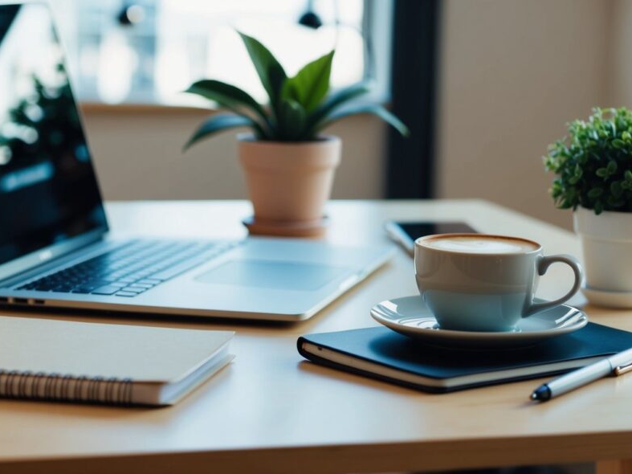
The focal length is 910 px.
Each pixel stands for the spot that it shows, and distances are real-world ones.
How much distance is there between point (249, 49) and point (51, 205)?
368mm

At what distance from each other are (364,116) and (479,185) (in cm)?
40

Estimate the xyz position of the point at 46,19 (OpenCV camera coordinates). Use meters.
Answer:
(-0.35, -0.28, 1.19)

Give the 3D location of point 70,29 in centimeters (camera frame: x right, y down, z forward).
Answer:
(-74, -62, 274)

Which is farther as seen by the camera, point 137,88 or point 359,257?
point 137,88

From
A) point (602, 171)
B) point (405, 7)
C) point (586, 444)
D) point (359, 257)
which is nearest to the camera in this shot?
point (586, 444)

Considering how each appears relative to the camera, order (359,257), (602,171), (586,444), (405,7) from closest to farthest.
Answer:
(586,444) < (602,171) < (359,257) < (405,7)

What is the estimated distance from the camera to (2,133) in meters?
1.03

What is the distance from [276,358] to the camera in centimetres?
73

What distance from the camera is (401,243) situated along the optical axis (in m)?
1.25

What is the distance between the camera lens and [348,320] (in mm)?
853

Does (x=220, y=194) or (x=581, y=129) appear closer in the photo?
(x=581, y=129)

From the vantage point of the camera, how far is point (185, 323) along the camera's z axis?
83 centimetres

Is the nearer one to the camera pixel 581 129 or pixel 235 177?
pixel 581 129

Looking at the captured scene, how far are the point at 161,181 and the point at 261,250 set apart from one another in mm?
1665

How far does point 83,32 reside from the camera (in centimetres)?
275

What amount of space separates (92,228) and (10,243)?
20 cm

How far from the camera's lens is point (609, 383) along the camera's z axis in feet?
2.22

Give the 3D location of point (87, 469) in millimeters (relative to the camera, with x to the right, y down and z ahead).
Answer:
(-135, 137, 537)

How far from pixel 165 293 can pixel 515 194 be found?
6.51ft

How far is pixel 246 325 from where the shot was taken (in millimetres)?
829

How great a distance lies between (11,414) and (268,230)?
728mm

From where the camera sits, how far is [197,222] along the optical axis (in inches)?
56.0
